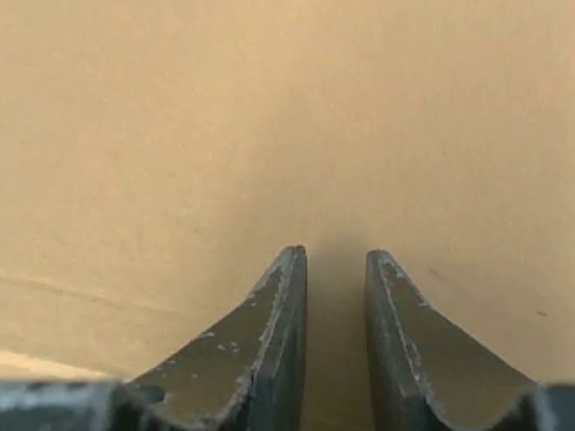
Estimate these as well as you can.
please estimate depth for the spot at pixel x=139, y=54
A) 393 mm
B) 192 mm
B
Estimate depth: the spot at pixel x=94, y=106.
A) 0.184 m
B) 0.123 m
A
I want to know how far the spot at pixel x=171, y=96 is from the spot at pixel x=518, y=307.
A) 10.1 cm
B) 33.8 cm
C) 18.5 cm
A
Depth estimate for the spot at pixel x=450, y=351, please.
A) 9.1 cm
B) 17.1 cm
A
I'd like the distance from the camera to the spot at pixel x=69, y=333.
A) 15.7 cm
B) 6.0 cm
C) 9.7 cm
A
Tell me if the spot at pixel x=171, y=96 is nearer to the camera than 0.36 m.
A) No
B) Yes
B
